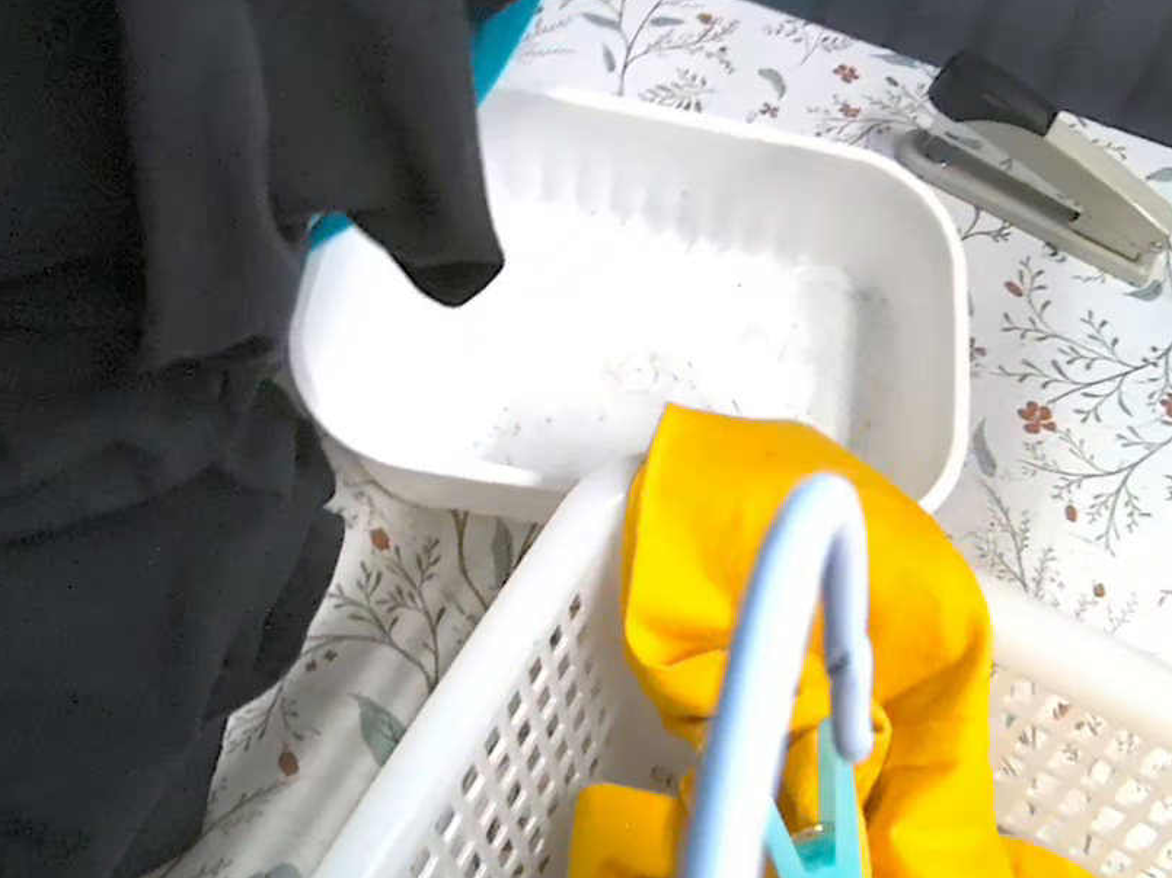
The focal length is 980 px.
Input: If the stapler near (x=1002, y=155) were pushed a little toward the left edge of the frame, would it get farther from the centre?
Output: no
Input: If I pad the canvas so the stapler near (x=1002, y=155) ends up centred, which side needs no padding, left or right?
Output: left
